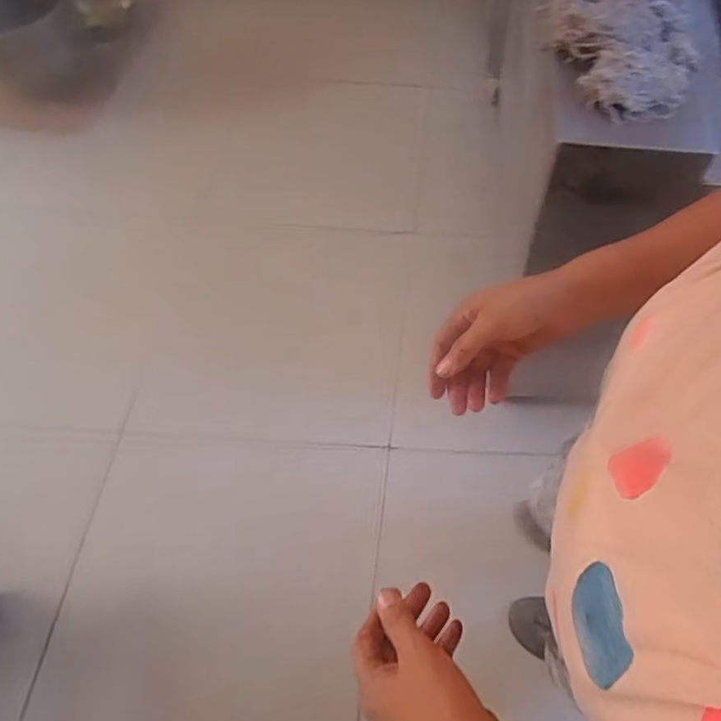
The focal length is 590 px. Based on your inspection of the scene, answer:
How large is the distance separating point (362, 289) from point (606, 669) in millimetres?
1490

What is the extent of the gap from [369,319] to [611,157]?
3.848 ft

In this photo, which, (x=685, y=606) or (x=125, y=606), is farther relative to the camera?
(x=125, y=606)

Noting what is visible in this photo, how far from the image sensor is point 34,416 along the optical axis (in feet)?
5.117

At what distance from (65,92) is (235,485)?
1.341 m

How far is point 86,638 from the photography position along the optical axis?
133.7cm

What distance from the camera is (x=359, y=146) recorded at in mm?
2075

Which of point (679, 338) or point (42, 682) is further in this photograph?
point (42, 682)

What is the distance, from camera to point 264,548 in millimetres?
1464

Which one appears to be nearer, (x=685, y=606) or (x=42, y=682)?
(x=685, y=606)

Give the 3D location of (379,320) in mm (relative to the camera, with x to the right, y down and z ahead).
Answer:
(72, -131, 1734)

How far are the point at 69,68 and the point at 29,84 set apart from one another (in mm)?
121

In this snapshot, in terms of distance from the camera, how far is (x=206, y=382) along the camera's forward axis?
1.681m

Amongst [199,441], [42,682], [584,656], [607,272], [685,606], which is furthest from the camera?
[199,441]

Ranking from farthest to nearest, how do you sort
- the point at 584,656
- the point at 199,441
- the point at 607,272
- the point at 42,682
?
the point at 199,441, the point at 42,682, the point at 607,272, the point at 584,656

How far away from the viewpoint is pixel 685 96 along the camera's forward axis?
589 mm

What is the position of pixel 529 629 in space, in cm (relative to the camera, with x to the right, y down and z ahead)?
(33.5, 49.9, 117.2)

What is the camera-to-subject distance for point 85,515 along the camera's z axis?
1502 mm

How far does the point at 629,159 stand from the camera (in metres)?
0.585

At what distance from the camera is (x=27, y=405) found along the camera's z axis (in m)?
1.564

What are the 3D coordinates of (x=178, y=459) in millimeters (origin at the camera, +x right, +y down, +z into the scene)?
(-377, 197, 1452)

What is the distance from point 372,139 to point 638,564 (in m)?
1.988

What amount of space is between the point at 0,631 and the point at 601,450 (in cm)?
148.2
